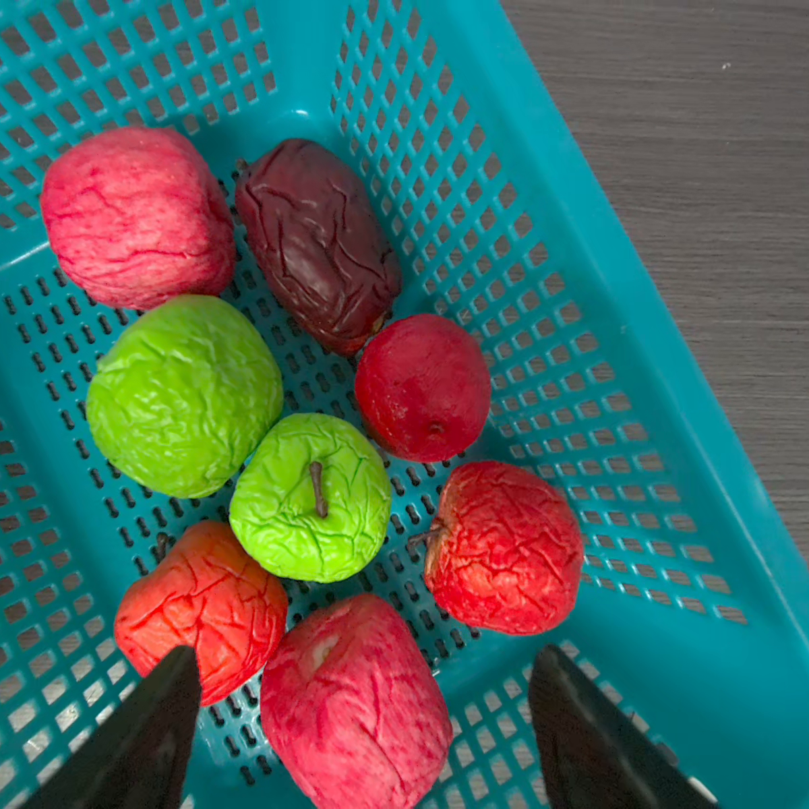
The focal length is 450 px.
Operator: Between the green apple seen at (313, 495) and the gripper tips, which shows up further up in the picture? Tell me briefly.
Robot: In the picture, the green apple seen at (313, 495) appears further up.
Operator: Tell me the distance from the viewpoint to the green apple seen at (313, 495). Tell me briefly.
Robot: Close to 159 mm.
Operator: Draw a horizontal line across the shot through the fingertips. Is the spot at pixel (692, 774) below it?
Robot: Yes.
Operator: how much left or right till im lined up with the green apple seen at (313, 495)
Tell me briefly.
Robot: It comes to 25 mm to the left.
